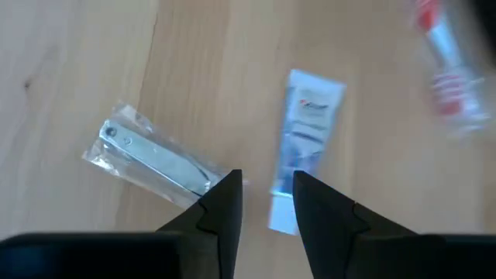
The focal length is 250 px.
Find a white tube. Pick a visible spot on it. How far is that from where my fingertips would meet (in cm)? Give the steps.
Where the fingertips would meet: at (271, 181), depth ≈ 10.9 cm
White tube: at (304, 140), depth ≈ 14.5 cm
Ahead = object depth - fingertip depth = 14.5 - 10.9 = 3.6 cm
Right of the fingertips ≈ 2.3 cm
Down from the fingertips ≈ -1.7 cm
Distance = √(ahead² + right² + down²) = √(3.6² + 2.3² + (-1.7)²) = 4.6 cm
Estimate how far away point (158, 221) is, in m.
0.144
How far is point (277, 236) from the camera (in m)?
0.151
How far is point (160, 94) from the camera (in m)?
0.155
